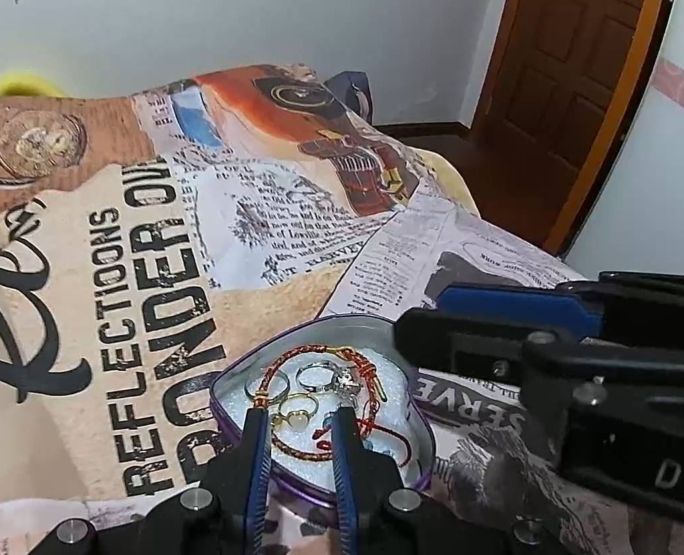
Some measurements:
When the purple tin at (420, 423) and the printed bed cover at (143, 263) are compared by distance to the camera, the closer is the purple tin.
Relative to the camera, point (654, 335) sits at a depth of 11 centimetres.
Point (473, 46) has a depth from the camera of 182 centimetres.
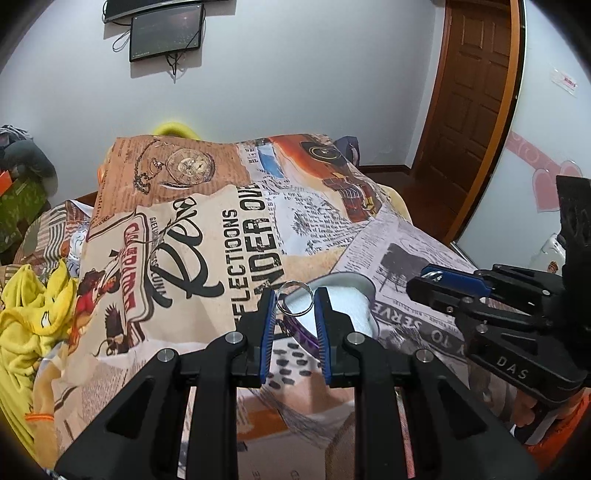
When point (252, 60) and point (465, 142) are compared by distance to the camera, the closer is point (252, 60).
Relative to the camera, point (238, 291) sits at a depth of 26 centimetres.
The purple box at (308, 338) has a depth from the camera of 20 centimetres.
